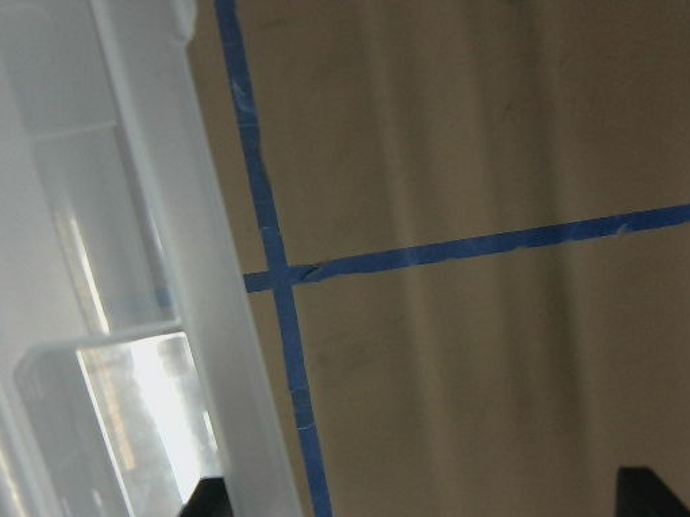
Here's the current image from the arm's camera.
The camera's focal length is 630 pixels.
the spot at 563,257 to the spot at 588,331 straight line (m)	0.044
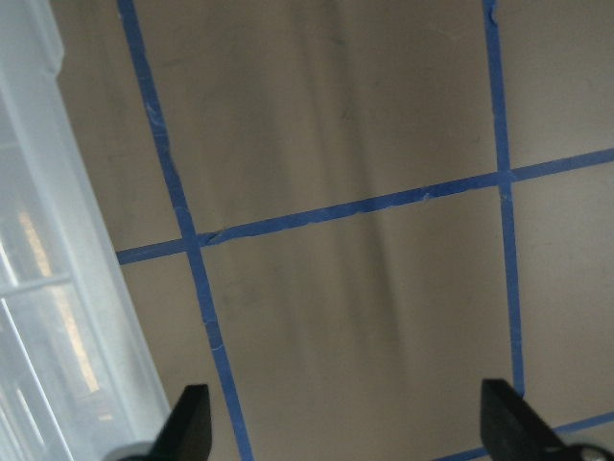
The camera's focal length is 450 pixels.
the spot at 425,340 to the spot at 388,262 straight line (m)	0.076
